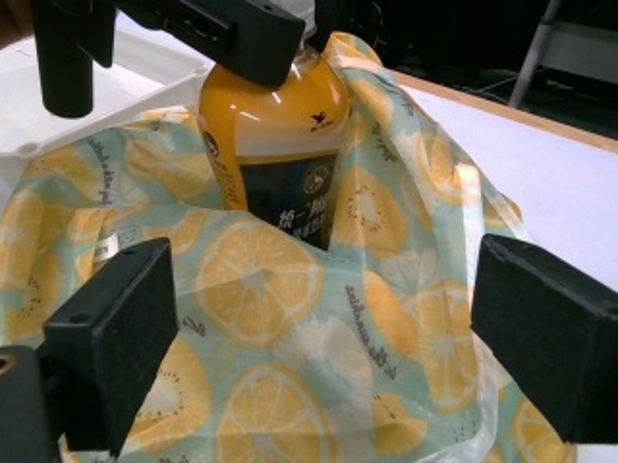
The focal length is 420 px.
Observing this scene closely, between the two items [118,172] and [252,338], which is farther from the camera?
[118,172]

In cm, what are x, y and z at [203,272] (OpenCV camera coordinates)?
(-4.1, 1.6, 16.1)

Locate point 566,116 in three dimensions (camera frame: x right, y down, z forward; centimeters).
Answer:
(103.4, -46.2, 172.7)

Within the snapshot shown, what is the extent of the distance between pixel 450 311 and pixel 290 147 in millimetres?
89

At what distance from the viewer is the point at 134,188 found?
21.5cm

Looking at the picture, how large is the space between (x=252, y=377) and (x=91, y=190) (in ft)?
0.436

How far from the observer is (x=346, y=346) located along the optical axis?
0.146 meters

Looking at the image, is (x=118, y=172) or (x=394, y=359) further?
(x=118, y=172)

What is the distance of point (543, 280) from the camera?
0.238 ft

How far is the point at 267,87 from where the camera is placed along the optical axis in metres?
0.147

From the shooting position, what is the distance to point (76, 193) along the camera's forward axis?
8.07 inches

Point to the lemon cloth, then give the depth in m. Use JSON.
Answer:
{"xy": [267, 319], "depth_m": 0.152}

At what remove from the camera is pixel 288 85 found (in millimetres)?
148

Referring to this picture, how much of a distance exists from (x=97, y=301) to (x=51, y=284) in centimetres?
14.0

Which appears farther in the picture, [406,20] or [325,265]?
[406,20]

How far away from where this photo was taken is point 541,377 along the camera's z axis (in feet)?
0.237

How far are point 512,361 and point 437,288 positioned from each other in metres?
0.096

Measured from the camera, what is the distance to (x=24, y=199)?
0.603 feet
